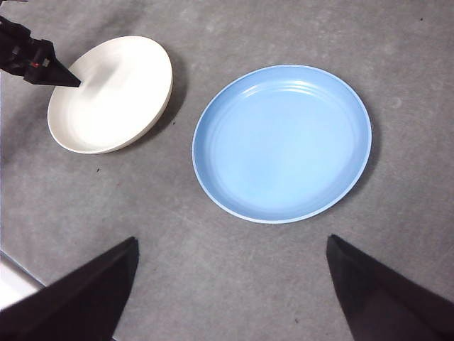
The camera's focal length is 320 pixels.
**Question:** Where along the depth axis is the white plate seen at (111, 91), counting from the camera, in inches?
**Answer:** About 19.3 in.

**Question:** Confirm or deny: the blue plate seen at (281, 143) is wider than 5.6 in. Return a boolean.
**Answer:** true

**Question:** how far is it the desk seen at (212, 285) to the blue plate seen at (281, 143)
(in inches)
**Answer:** About 7.0 in, straight-line.

